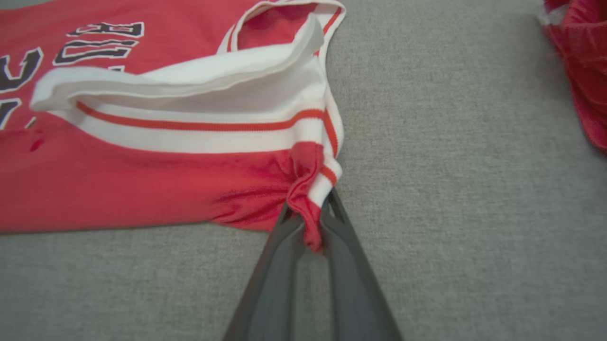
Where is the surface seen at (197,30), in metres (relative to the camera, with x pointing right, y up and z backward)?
(-0.076, 0.101, -0.165)

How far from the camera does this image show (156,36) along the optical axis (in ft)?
0.54

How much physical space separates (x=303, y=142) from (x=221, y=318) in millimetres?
76

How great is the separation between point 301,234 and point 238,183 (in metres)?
0.04

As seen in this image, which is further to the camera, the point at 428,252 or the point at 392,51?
the point at 392,51

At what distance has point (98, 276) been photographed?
101 mm

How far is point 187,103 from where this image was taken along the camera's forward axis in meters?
0.10

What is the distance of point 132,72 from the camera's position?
0.14 metres

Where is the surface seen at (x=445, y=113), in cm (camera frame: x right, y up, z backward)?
(7.4, 3.0, -12.2)

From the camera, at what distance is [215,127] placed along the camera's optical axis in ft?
0.35

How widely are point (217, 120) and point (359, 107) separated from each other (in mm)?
73

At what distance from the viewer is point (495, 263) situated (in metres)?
0.09

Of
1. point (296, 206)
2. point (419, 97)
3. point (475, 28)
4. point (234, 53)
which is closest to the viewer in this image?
point (296, 206)

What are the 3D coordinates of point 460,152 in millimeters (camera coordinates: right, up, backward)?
(75, 9, -112)

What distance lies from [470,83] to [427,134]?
0.155 ft

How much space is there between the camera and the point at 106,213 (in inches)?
4.15

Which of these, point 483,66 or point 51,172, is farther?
point 483,66

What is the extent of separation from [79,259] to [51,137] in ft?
0.22

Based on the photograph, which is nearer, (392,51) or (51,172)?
(51,172)

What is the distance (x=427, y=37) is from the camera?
5.99 inches

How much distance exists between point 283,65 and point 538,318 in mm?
138

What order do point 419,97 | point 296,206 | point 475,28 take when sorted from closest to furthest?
point 296,206 → point 419,97 → point 475,28

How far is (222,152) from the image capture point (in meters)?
0.10
